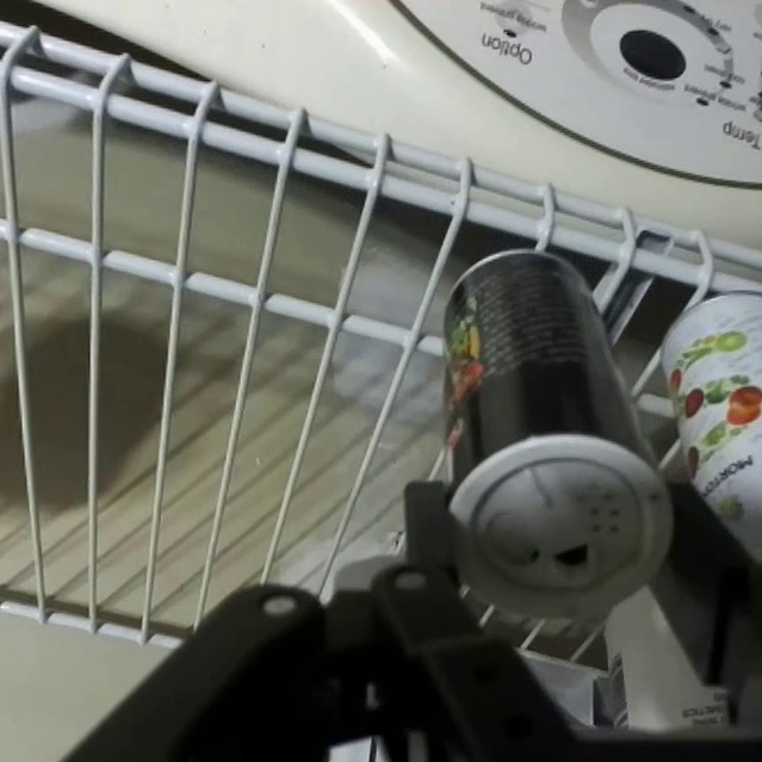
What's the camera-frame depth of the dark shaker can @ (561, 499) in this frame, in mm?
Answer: 152 millimetres.
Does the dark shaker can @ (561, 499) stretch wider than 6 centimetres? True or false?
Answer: False.
